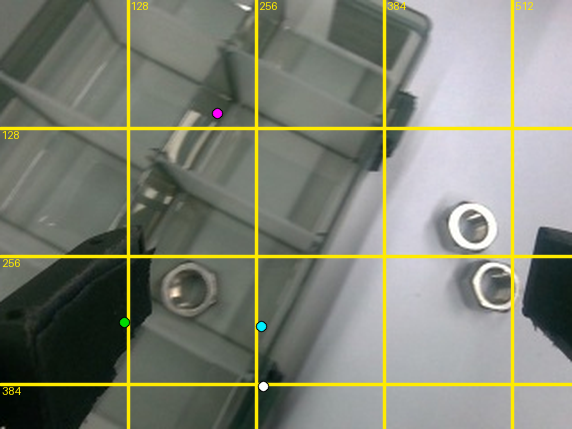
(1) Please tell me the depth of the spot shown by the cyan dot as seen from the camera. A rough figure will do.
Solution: Roughly 16 cm.
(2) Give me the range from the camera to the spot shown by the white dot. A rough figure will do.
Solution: Roughly 12 cm.
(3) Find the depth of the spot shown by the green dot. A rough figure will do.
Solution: I'd estimate 8 cm.
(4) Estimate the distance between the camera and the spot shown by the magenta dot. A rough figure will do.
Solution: 17 cm from the camera.
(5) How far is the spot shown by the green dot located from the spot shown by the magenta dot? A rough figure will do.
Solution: About 11 cm apart.
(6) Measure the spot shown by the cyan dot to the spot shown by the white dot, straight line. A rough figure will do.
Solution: Roughly 4 cm in a straight line.
